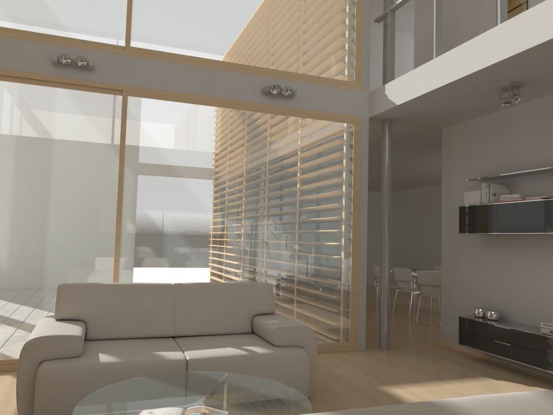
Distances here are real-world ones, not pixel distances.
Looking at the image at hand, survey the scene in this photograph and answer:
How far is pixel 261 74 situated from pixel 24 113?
2376 mm

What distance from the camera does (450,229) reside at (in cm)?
586

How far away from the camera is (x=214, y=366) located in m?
3.29

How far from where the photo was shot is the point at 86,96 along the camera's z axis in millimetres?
4604

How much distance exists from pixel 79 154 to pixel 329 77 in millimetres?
2835

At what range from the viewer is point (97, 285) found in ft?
12.4

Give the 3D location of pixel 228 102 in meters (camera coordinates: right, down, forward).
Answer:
(-0.51, -1.11, 5.07)

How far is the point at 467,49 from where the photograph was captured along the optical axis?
13.7ft

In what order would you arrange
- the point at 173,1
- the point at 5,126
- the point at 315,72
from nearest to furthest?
the point at 5,126 → the point at 173,1 → the point at 315,72

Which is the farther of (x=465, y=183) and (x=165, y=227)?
(x=465, y=183)

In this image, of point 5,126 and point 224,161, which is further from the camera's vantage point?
point 224,161

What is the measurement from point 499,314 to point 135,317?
3623 millimetres

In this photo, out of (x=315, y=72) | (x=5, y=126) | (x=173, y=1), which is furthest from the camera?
(x=315, y=72)

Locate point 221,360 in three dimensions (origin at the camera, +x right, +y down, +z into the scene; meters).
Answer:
(-0.38, 1.06, 3.32)

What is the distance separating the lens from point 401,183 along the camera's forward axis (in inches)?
464

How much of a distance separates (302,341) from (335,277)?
1.79m

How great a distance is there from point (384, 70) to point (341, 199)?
167cm

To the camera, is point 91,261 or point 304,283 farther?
point 304,283

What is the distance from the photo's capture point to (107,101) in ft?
15.3

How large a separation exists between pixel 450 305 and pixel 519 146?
2.03 metres

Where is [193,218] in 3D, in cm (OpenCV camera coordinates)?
(-84, 11, 488)

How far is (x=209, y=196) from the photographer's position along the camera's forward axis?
495 cm

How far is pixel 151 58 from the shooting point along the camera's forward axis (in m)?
4.81
